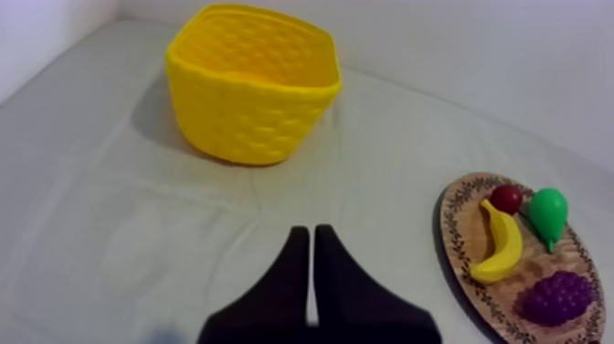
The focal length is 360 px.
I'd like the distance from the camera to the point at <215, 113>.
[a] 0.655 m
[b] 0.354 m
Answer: [b] 0.354 m
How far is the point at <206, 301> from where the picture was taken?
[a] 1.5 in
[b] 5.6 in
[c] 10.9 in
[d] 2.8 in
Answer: [c] 10.9 in
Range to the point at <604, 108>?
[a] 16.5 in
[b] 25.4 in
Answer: [b] 25.4 in
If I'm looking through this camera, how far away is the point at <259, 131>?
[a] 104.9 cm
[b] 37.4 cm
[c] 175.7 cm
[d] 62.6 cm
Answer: [b] 37.4 cm
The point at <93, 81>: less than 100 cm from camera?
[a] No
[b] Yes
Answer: [b] Yes
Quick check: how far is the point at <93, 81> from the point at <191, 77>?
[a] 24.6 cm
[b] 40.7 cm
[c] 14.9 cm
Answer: [a] 24.6 cm
